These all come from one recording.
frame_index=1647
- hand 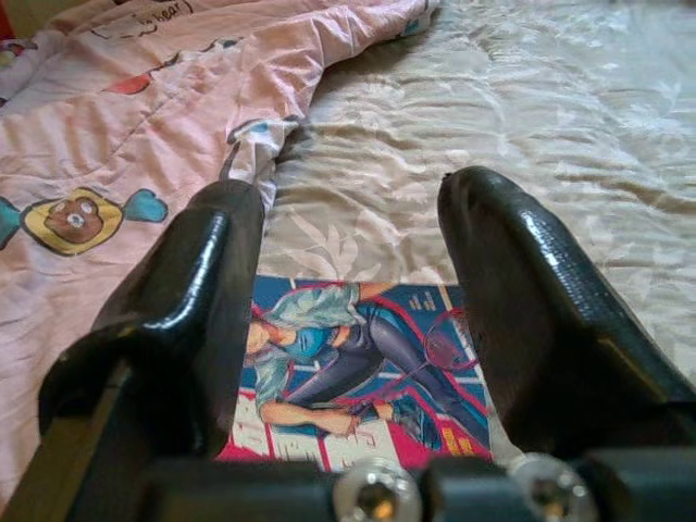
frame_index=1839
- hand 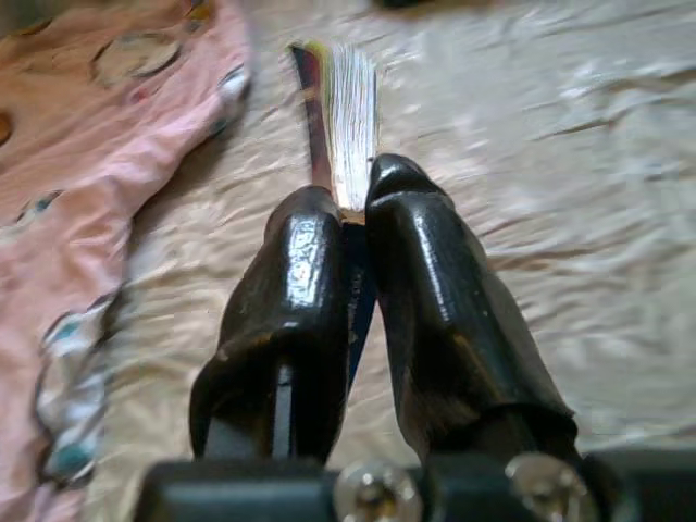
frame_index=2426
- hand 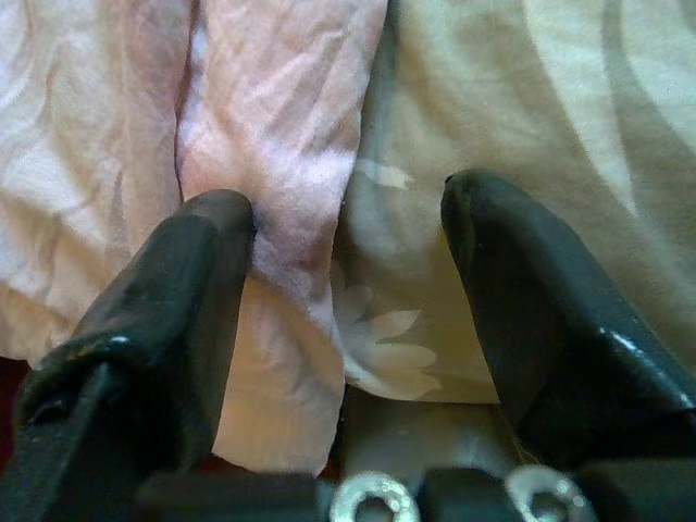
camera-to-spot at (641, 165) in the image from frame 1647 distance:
49cm
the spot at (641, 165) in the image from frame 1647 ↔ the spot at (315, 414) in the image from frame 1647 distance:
47cm
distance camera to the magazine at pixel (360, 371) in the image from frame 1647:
30cm
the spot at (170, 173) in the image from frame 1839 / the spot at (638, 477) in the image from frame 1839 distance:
64cm
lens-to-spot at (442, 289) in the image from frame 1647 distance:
34cm
